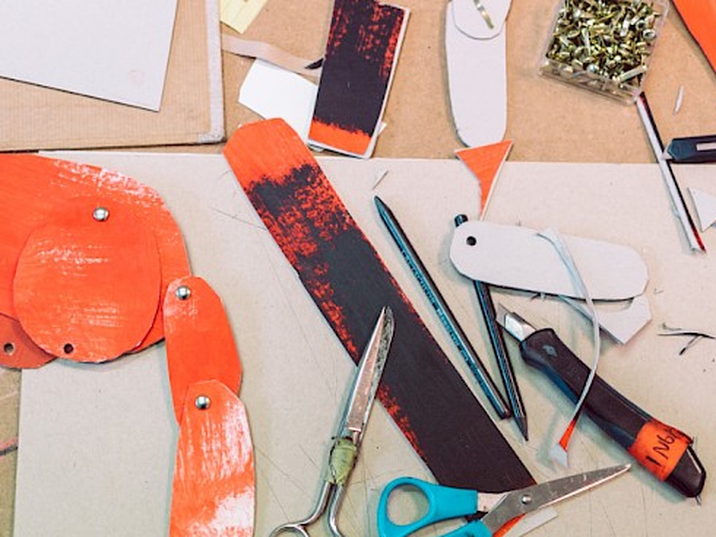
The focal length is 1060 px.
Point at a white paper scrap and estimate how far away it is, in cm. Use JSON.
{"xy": [279, 95], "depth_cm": 72.8}
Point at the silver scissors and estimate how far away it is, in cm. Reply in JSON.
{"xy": [339, 473], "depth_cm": 66.3}
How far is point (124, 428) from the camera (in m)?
0.690
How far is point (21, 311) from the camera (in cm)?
68.4
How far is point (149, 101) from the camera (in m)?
0.724
